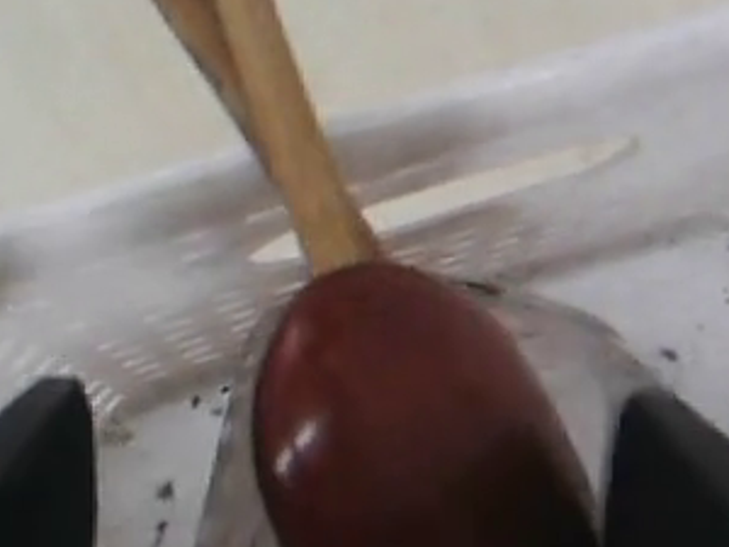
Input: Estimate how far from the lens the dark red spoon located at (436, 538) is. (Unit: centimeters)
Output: That's 10.4 centimeters.
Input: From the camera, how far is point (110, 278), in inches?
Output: It's about 5.7 inches away.
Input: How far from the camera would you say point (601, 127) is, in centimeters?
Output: Roughly 14.8 centimeters.
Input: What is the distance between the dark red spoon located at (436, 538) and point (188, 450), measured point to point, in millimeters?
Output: That's roughly 111 millimeters.
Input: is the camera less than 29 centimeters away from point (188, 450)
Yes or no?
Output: yes
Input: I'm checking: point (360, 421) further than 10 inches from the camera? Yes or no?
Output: no
